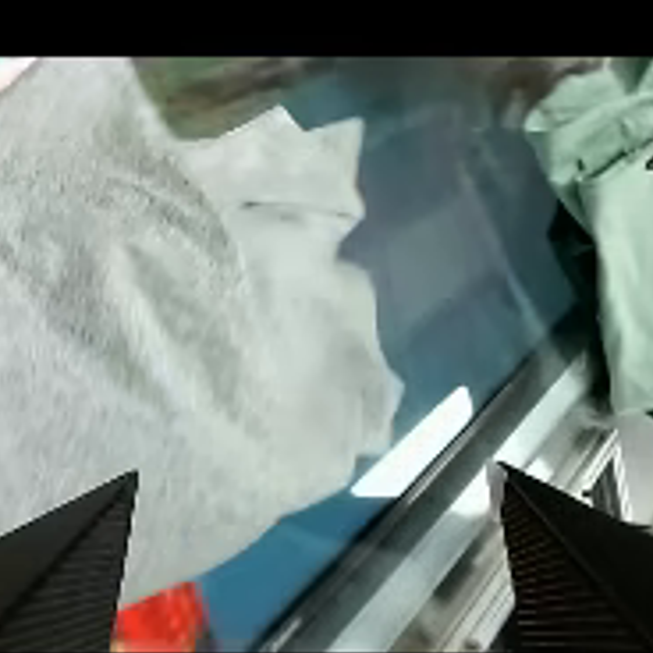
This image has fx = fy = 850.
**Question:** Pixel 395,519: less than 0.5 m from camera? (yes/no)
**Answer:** No.

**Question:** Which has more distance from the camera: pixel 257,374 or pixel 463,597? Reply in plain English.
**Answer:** Pixel 463,597, I'd say.

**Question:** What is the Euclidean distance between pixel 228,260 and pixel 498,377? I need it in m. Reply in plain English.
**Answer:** They're about 0.342 m apart.

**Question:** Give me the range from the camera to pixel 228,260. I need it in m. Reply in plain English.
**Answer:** Its depth is about 0.444 m.

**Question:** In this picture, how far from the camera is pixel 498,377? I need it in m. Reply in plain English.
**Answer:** Somewhere near 0.715 m.

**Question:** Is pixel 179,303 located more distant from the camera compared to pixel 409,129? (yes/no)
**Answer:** No.

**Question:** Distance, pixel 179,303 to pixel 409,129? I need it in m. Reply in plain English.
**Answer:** Estimated: 0.261 m.

